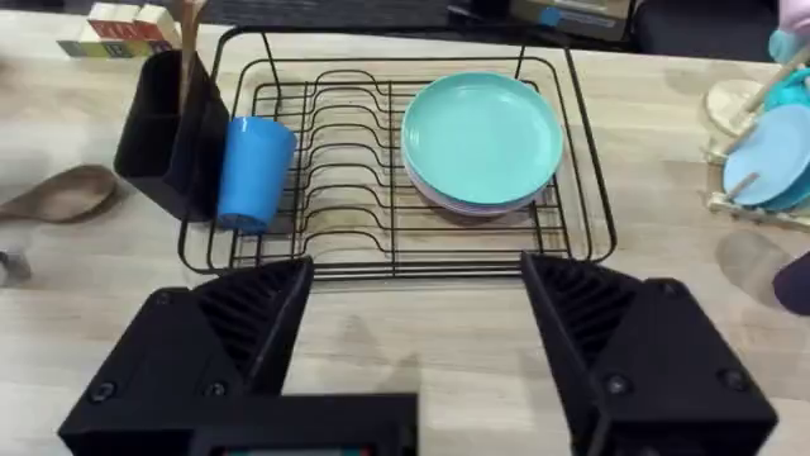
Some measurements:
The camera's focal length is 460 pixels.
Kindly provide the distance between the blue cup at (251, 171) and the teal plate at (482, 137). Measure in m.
about 0.253 m
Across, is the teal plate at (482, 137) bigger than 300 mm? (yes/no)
no
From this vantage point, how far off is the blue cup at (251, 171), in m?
about 0.463 m
